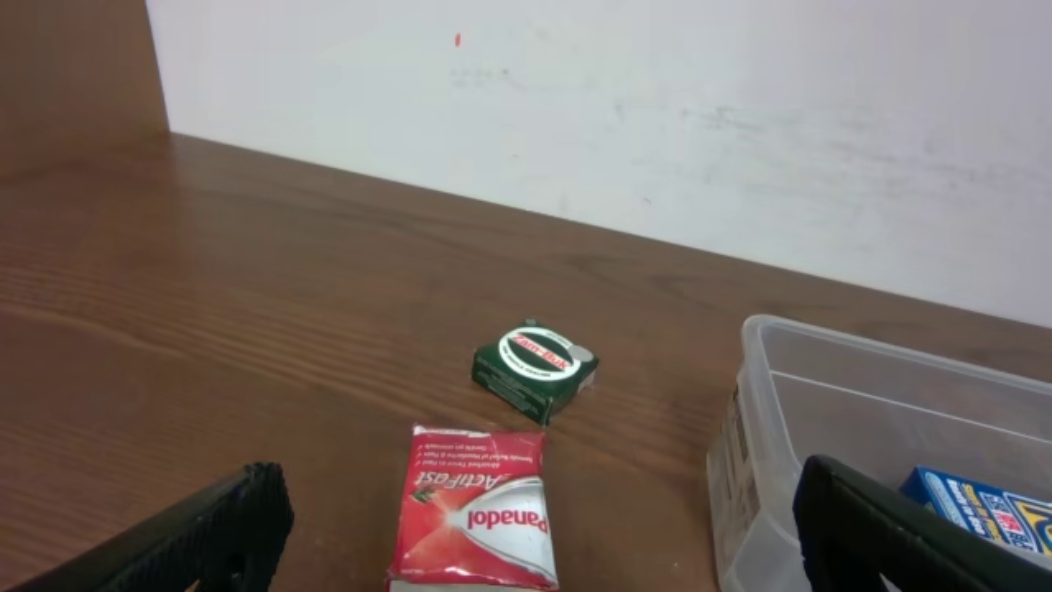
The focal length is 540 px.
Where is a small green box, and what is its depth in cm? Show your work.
Position in the image: (535, 369)
Edges: (497, 342), (574, 393)
Apparent span = sqrt((574 - 497)^2 + (393 - 342)^2) = 92 px
Physical span ≈ 6.0 cm
Depth = focal length * physical span / apparent span = 540 * 6.0 / 92 = 35.2 cm
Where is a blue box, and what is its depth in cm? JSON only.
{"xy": [1006, 517], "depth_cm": 28.9}
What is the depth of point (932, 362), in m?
0.290
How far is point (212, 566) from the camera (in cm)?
7.6
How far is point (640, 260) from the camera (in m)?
0.565
